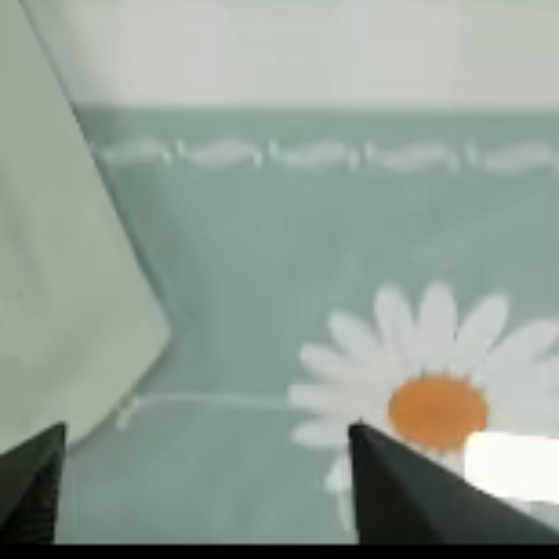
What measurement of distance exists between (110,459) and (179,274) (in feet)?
0.330

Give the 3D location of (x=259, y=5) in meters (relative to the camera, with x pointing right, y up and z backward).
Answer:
(-0.007, 0.096, -0.294)

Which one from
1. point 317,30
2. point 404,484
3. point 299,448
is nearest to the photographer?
point 404,484

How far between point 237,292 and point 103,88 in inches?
3.74

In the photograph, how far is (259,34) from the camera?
298mm

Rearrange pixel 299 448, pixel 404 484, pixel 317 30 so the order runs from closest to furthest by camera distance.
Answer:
pixel 404 484 → pixel 317 30 → pixel 299 448

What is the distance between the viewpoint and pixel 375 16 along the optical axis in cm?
29.2

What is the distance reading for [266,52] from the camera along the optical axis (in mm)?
300

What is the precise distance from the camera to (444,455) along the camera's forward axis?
1.156 ft

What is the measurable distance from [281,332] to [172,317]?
46mm

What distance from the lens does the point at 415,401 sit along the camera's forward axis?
0.344 meters

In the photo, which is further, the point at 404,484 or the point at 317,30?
the point at 317,30

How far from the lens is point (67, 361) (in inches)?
14.07

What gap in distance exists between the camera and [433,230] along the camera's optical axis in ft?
1.041

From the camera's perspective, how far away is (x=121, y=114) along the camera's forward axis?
313 millimetres

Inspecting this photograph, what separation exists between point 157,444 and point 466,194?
17.1 cm

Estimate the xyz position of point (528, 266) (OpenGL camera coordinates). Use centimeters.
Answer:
(9.1, 0.5, -31.8)

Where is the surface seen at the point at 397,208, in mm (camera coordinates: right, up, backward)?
(44, 26, -315)

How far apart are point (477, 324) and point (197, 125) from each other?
132 millimetres

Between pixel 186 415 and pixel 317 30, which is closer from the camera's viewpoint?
pixel 317 30

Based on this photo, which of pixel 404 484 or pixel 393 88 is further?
pixel 393 88

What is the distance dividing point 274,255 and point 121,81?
88 mm

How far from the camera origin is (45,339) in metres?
0.354
